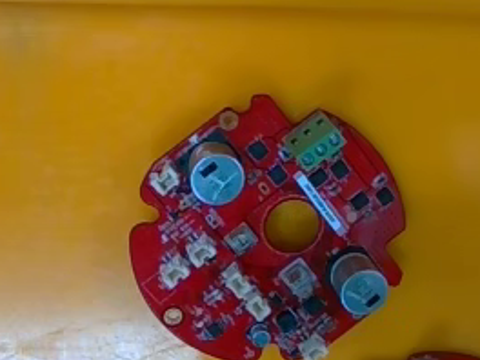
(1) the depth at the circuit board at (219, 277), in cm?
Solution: Around 23.6 cm.
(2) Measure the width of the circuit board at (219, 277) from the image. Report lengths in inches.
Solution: I'd estimate 3.6 in.
